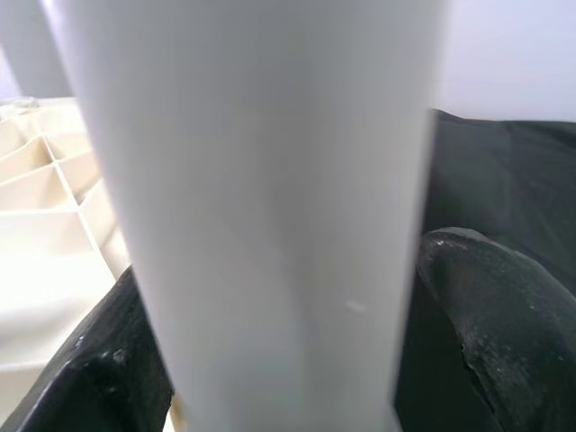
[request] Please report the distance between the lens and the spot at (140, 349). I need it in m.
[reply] About 0.062m.
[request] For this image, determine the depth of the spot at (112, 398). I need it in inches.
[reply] About 2.4in.
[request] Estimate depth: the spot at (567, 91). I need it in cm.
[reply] About 39.7cm.
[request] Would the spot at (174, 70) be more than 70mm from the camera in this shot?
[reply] No.
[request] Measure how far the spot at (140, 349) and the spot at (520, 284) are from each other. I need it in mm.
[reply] About 67mm.
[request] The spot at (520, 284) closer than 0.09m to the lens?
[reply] Yes.
